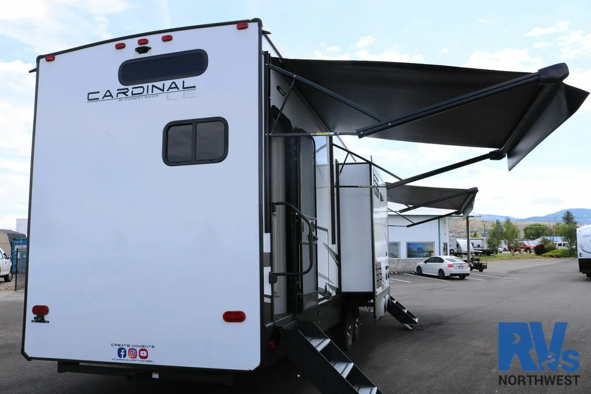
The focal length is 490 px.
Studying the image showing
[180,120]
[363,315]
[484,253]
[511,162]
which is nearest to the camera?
[180,120]

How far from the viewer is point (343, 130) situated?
7.09 m

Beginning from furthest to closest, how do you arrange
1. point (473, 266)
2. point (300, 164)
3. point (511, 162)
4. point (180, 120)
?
1. point (473, 266)
2. point (511, 162)
3. point (300, 164)
4. point (180, 120)

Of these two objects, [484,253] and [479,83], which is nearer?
[479,83]

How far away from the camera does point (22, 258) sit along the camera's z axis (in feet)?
79.0

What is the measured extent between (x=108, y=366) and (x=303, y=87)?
3.17m

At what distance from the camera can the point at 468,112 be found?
18.0ft

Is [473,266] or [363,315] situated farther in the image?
[473,266]

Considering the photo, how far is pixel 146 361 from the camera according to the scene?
3.89 meters

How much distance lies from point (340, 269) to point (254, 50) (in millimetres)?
3756

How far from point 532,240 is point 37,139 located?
278ft

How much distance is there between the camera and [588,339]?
8.05m

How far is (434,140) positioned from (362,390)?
405 cm

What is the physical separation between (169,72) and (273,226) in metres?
1.56

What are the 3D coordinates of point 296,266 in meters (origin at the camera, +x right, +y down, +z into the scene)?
(0.01, 0.66, 4.71)

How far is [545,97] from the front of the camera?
474cm

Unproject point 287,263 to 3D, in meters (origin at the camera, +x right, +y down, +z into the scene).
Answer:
(-0.07, 0.63, 4.67)

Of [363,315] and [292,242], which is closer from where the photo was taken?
[292,242]

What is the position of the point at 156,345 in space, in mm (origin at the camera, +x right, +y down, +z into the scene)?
(-1097, 1172, 3883)

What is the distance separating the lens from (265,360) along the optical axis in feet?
12.2

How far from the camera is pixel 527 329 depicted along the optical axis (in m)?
9.38

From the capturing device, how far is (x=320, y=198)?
599 cm

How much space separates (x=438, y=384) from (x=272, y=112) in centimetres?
363
